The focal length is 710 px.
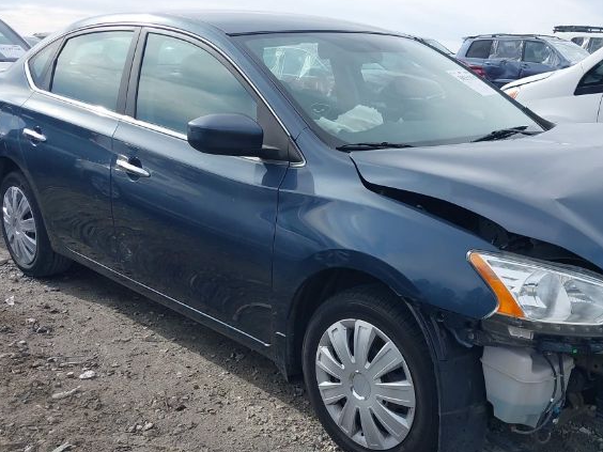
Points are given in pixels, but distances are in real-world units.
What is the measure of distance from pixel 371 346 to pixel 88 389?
5.12 feet

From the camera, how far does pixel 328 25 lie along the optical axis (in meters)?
3.75

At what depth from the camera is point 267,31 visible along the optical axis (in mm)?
3410

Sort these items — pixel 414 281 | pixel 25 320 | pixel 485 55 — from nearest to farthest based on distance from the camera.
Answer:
pixel 414 281
pixel 25 320
pixel 485 55

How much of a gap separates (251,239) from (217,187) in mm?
316

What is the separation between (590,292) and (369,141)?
1114 mm

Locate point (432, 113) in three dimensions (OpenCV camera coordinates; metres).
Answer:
(0.61, -0.52, 3.29)

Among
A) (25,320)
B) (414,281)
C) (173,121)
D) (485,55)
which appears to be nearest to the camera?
(414,281)

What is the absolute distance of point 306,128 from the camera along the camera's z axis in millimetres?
2903

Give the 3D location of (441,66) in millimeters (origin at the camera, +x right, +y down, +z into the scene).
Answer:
(746, -849, 3801)

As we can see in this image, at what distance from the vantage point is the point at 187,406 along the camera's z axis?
3249mm

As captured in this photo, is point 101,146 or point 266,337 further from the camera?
point 101,146

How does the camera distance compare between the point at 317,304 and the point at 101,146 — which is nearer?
the point at 317,304

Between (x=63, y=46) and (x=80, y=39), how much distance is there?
221 mm

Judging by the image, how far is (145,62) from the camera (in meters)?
3.75

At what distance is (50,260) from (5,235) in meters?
0.53

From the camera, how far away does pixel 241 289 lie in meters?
3.07

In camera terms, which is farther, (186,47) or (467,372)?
(186,47)

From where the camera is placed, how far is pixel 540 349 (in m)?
2.19

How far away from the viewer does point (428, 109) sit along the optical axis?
3.31 metres

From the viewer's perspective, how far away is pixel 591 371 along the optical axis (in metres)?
2.33

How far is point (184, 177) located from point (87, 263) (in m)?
1.23

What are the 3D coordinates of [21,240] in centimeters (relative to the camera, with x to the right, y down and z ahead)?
(-181, 10, 480)
